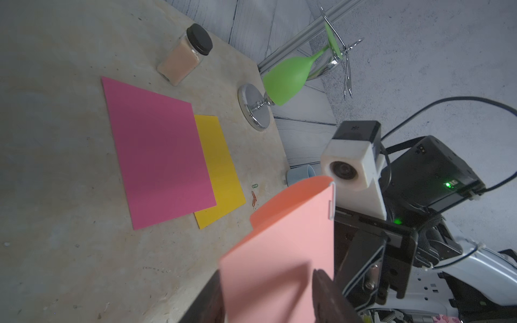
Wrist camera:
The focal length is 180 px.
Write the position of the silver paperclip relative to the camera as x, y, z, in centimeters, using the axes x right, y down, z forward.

[3.6, 1.6, 9.7]

